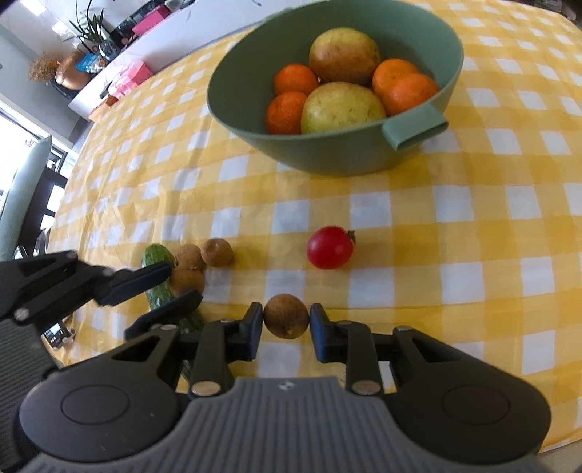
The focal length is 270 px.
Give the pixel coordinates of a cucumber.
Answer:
(157, 256)

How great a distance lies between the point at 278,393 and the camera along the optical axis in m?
0.053

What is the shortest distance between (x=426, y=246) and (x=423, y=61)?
166 millimetres

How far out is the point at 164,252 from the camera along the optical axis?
8.98 inches

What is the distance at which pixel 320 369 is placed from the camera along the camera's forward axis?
6.74 inches

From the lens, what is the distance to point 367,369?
6.5cm

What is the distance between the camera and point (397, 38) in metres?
0.184

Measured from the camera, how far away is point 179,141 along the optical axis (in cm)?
31.7

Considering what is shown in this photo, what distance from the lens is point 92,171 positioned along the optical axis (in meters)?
0.426

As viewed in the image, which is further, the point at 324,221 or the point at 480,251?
the point at 324,221

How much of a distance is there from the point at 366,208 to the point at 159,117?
14.27 inches

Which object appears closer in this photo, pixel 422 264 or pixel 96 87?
pixel 422 264

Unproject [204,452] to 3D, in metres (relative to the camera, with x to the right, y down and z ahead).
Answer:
(-0.014, 0.035, 0.035)

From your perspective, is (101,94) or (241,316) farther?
(101,94)

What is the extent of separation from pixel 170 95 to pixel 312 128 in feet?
1.158

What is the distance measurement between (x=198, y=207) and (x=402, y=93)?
210mm

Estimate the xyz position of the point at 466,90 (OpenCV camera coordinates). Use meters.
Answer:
(0.173, -0.149, 0.188)

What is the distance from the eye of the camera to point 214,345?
80 millimetres
